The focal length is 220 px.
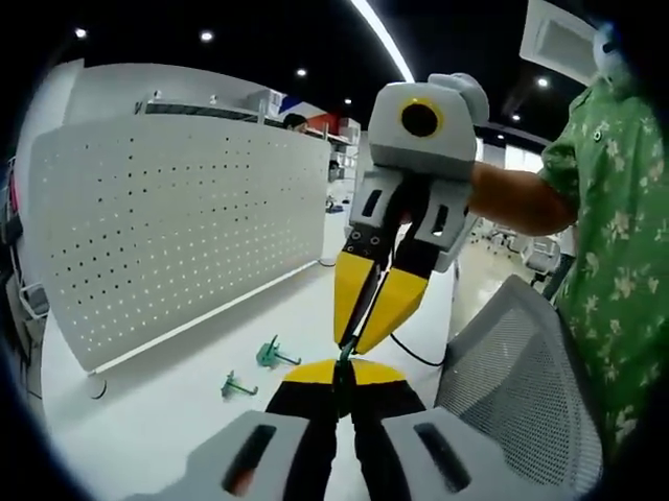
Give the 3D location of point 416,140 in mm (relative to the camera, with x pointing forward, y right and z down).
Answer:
(120, 48, -73)

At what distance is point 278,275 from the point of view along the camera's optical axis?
0.54 metres

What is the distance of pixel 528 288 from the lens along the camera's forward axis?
235mm

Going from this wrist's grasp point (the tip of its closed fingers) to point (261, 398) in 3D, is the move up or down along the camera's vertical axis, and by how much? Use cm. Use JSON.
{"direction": "down", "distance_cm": 13.7}

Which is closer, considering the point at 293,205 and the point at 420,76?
the point at 293,205

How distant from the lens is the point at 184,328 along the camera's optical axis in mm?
322

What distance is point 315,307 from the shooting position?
0.46 metres

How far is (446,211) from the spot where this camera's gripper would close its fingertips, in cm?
10.5

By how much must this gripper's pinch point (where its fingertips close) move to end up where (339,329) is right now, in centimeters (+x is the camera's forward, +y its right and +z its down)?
(-2.2, 0.2, -1.5)

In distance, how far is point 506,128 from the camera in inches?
125.03

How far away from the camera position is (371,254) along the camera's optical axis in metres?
0.12

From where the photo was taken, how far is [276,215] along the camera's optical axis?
1.590ft

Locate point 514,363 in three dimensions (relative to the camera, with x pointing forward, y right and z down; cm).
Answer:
(19.2, 22.5, 14.0)

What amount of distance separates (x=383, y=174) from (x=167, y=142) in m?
0.32

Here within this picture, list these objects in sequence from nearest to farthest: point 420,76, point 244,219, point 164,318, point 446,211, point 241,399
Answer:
point 446,211 → point 241,399 → point 164,318 → point 244,219 → point 420,76

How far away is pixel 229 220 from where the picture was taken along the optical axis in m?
0.38

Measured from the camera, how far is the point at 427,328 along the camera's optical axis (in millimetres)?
407

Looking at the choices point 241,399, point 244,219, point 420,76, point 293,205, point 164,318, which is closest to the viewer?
point 241,399

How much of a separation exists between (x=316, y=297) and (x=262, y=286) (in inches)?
5.35

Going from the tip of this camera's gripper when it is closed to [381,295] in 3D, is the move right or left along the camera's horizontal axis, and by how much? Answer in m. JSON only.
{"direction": "right", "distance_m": 0.022}

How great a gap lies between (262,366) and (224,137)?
38.5 cm

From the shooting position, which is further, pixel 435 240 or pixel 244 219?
pixel 244 219

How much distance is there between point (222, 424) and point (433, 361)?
331 mm

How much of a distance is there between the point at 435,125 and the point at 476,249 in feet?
14.58

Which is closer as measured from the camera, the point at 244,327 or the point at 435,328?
the point at 244,327

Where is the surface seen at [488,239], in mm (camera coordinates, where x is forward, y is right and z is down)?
(4337, 3466, -374)

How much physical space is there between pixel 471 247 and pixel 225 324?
4.51 metres
